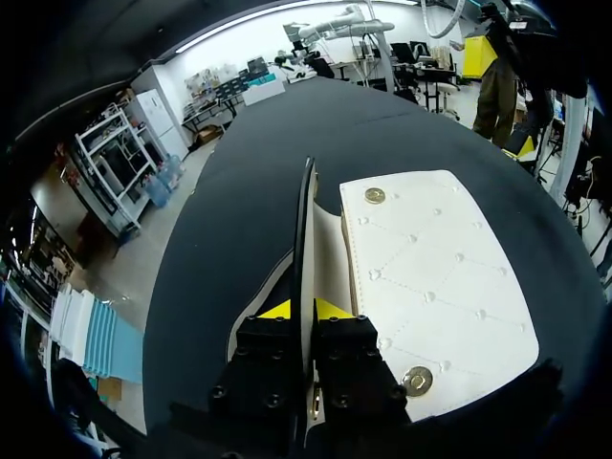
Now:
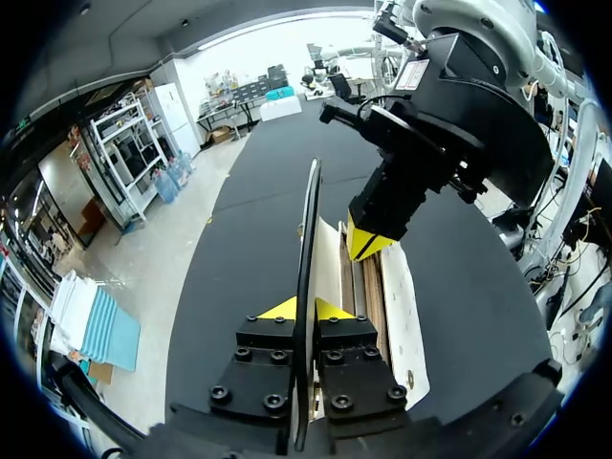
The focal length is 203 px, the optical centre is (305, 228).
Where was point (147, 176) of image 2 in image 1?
[138, 184]
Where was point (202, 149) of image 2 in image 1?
[190, 151]
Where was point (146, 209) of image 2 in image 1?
[140, 217]
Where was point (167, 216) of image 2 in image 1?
[162, 220]
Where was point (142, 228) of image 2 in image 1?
[137, 236]
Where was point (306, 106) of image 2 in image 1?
[289, 88]
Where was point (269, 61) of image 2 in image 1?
[248, 56]
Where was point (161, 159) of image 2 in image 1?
[149, 165]
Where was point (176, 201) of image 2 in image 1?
[169, 204]
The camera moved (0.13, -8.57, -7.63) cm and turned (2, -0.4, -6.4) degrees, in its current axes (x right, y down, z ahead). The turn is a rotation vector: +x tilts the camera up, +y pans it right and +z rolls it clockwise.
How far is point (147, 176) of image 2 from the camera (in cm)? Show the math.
Match in image 1: (138, 184)
Lens distortion: too large to triangulate
Estimated depth ≈ 293.4 cm
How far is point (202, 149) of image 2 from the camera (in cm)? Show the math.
Match in image 1: (190, 151)
Lens distortion: too large to triangulate
Estimated depth ≈ 453.1 cm
